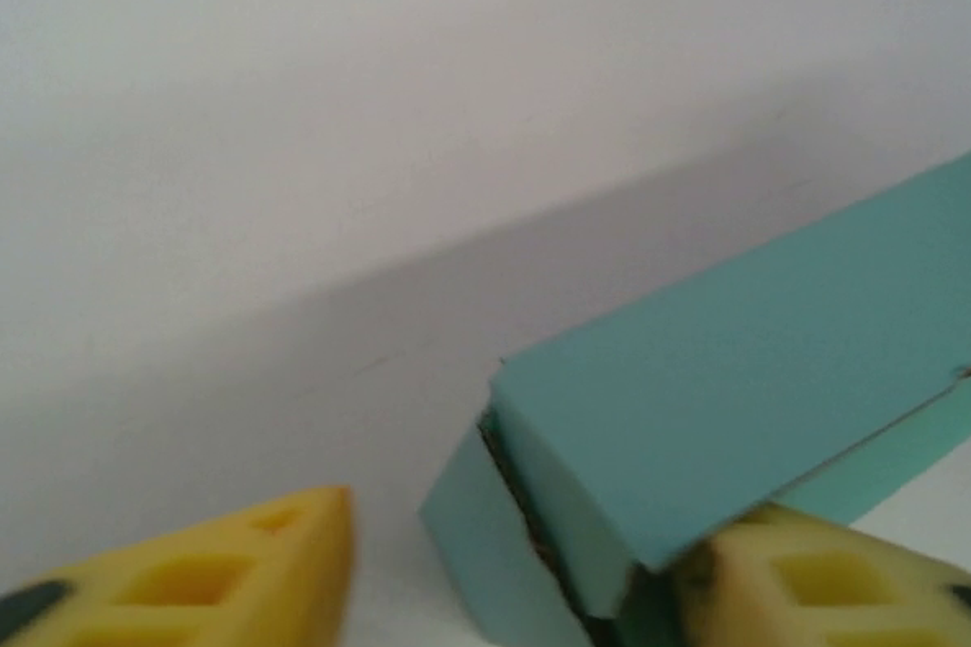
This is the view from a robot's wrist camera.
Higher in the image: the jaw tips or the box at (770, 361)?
The box at (770, 361)

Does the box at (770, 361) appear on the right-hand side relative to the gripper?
Yes

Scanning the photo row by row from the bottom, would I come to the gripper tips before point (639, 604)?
No

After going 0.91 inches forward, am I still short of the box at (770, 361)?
No

